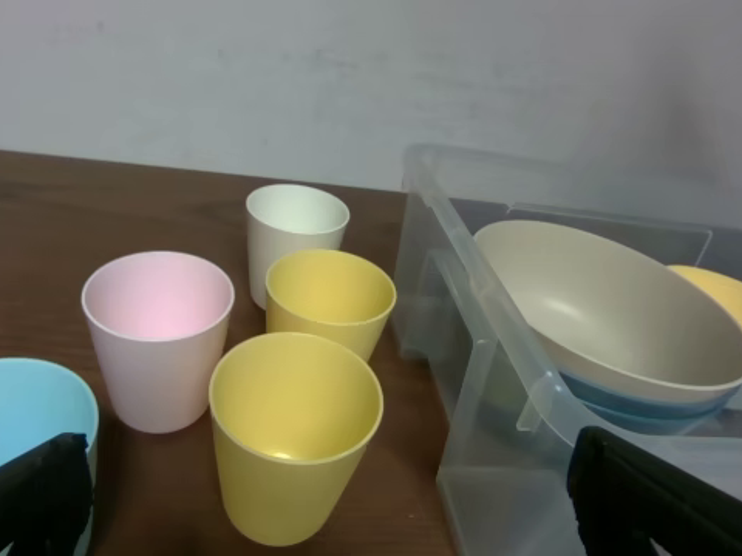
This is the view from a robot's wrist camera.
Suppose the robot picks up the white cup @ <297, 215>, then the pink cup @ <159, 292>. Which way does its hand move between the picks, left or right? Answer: left
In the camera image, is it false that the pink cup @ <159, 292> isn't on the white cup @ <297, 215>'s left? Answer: yes
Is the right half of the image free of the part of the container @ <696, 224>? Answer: no
